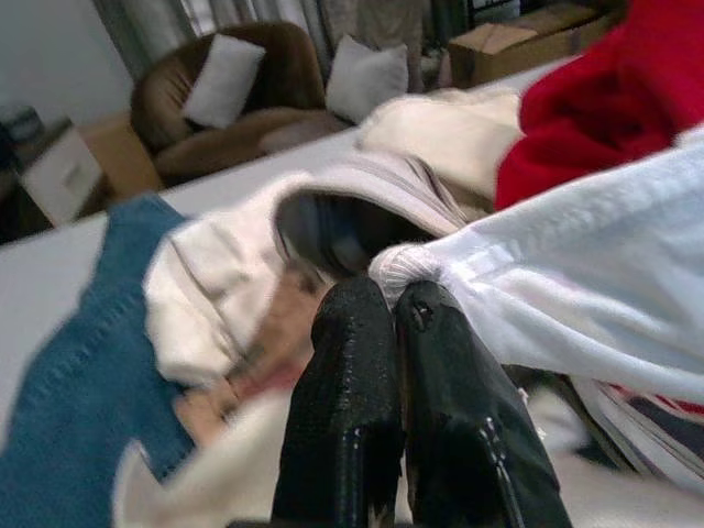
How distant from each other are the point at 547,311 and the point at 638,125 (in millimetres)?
119

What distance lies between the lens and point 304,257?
19.5cm

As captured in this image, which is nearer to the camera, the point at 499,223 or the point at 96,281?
the point at 499,223

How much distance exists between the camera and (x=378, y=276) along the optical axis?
0.306 ft

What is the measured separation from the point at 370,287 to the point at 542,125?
0.656ft

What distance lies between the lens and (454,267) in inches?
4.05

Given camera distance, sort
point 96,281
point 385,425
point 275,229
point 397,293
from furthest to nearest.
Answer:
point 96,281
point 275,229
point 397,293
point 385,425

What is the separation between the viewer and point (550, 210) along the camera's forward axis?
9.7 centimetres

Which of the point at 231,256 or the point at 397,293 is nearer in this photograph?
the point at 397,293

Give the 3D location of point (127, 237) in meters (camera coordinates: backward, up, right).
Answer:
(-0.364, 0.026, -0.186)

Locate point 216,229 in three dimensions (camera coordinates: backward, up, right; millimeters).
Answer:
(-254, 22, -79)

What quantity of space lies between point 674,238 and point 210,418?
174 millimetres

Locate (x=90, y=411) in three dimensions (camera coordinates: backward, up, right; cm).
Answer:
(-24.0, -7.7, -14.2)

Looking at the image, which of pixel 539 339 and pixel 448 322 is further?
pixel 539 339

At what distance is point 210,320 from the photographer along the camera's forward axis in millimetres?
224

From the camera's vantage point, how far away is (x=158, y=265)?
250 millimetres

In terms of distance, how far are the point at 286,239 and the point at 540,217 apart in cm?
11.8

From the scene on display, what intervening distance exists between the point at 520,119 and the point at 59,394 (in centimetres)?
31.5

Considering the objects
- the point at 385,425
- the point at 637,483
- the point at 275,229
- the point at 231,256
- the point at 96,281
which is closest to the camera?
the point at 385,425

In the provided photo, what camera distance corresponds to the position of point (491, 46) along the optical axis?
116.1 centimetres

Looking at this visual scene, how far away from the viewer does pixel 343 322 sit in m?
0.074

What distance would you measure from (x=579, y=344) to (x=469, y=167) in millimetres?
229

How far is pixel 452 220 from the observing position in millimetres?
140
